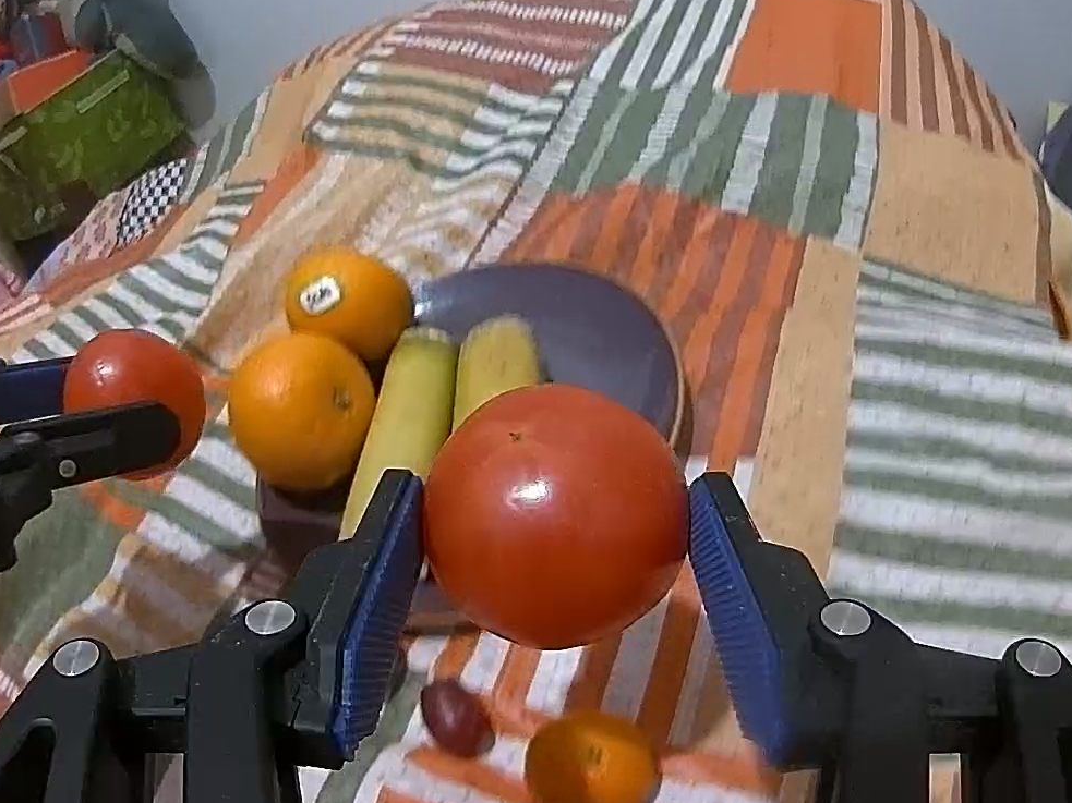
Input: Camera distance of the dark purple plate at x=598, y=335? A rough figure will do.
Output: 30 centimeters
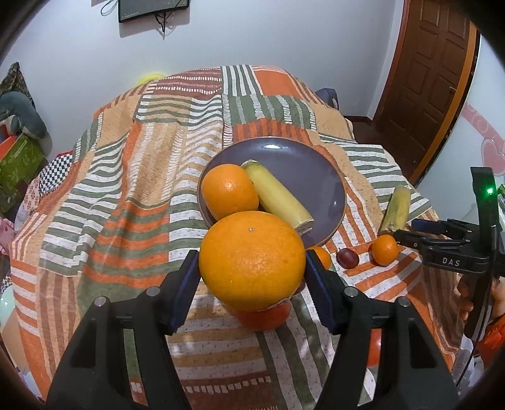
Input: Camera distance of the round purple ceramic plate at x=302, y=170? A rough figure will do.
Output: 27 centimeters
